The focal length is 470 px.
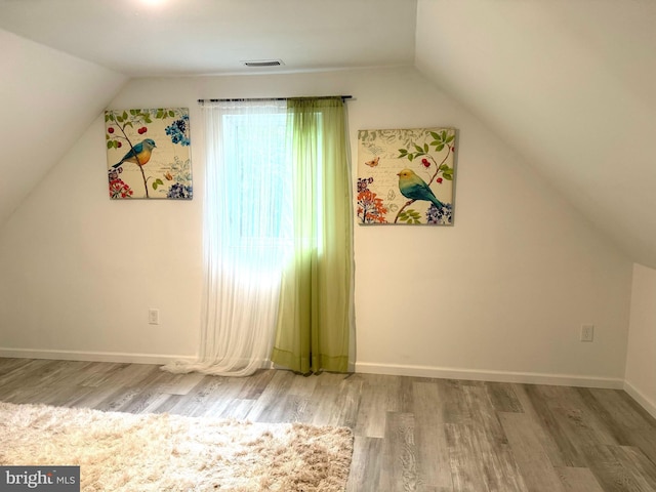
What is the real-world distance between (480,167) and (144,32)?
7.41 ft

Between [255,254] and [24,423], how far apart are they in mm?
1748

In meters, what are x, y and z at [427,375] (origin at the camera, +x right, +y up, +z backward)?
(0.74, -0.95, -3.49)

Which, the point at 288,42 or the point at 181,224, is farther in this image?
the point at 181,224

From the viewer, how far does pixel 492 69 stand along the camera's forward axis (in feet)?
7.12

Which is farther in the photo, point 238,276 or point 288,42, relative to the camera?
point 238,276

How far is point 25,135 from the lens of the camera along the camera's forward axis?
322 cm

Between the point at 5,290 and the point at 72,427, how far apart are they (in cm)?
185

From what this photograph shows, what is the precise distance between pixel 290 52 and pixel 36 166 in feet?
7.10

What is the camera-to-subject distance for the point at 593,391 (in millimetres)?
3262

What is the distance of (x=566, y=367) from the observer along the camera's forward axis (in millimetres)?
3350

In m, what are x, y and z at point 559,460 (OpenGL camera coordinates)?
(1.18, -1.10, -2.43)

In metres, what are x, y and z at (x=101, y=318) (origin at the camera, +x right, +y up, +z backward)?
(-1.83, -0.58, -3.83)

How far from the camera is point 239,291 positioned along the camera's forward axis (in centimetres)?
360

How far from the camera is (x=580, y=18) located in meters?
1.29

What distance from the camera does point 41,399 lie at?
3.12m

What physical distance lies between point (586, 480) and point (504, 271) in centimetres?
144

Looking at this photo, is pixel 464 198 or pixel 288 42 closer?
pixel 288 42

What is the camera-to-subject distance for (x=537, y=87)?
1934mm

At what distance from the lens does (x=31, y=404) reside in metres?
3.01

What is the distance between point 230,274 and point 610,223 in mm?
2559
